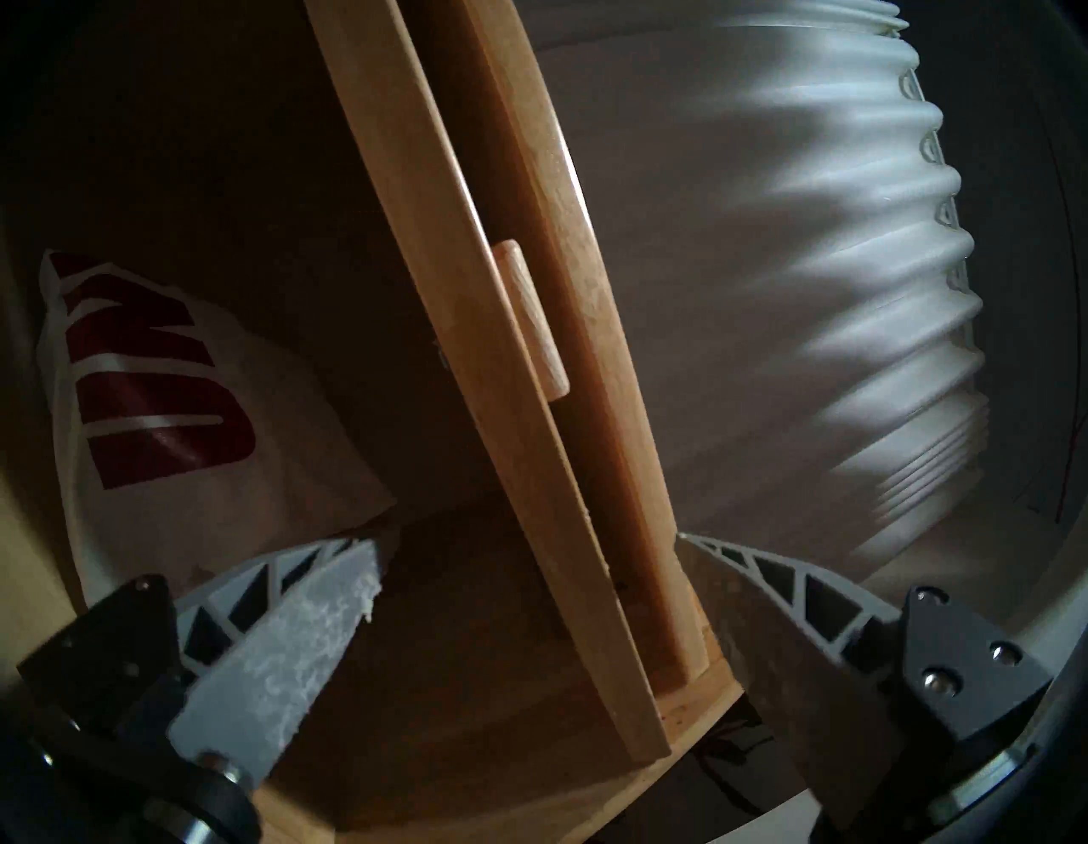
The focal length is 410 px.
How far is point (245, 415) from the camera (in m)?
0.151
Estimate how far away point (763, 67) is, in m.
0.886
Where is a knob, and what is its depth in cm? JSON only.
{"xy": [531, 317], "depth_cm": 9.9}
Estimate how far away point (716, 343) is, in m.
1.063
